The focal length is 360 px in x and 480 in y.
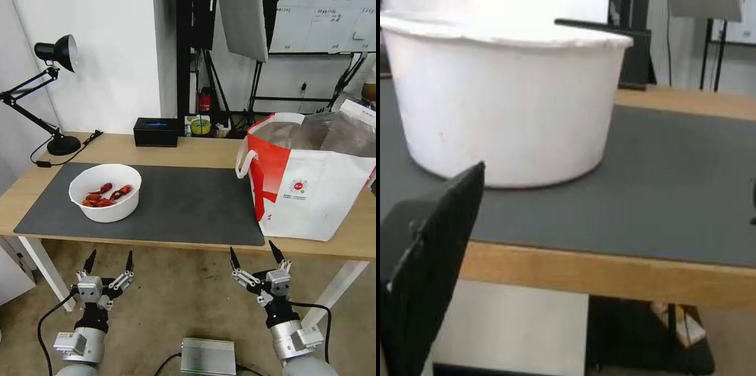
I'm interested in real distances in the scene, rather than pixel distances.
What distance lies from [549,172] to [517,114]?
52 mm

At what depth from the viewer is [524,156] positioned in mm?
290

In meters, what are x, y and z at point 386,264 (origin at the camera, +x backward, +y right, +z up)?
(-0.088, -0.044, -0.014)

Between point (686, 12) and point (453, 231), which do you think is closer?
point (453, 231)

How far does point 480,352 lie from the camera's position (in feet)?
3.694

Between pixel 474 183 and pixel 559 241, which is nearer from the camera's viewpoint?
pixel 474 183

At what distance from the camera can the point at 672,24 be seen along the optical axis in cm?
271.3

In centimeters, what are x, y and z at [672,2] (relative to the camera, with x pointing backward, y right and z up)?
(-200.7, 60.8, 80.9)

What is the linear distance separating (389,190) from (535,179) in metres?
0.116

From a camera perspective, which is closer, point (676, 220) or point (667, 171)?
point (676, 220)

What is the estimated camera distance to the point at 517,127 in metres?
0.278

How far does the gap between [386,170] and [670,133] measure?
35.2 cm

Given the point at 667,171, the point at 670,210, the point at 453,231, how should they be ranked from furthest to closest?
the point at 667,171 → the point at 670,210 → the point at 453,231

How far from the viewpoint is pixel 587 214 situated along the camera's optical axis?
28.5 centimetres

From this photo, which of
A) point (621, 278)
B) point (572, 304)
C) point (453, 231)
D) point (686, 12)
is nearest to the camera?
point (453, 231)

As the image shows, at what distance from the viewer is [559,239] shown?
0.254 m

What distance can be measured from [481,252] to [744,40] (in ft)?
9.351

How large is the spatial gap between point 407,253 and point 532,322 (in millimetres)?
1043

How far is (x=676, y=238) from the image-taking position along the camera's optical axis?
265mm

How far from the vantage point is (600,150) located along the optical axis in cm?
34.8

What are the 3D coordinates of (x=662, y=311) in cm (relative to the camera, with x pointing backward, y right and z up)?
(-138.3, 37.9, -36.8)

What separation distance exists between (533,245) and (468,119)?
0.091 metres

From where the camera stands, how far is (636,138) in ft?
1.487
